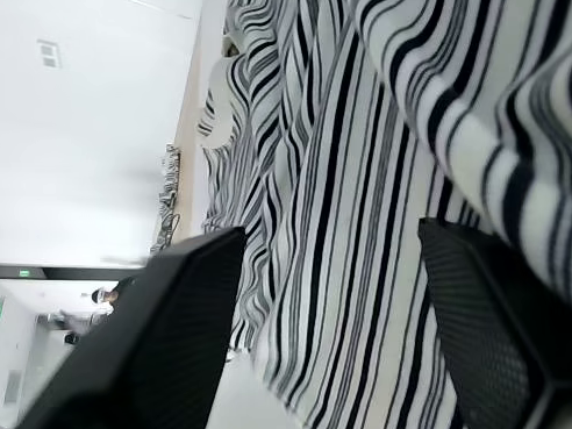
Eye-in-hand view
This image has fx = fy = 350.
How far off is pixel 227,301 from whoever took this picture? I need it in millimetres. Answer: Roughly 84 millimetres from the viewpoint.
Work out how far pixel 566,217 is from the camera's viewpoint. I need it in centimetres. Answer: Roughly 7.2 centimetres.
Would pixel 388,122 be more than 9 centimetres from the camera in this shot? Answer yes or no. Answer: Yes.
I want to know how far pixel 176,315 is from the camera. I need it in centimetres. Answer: About 6.3 centimetres.
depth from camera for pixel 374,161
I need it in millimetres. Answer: Its depth is about 143 millimetres.
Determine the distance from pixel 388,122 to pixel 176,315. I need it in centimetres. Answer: ~11.1 centimetres
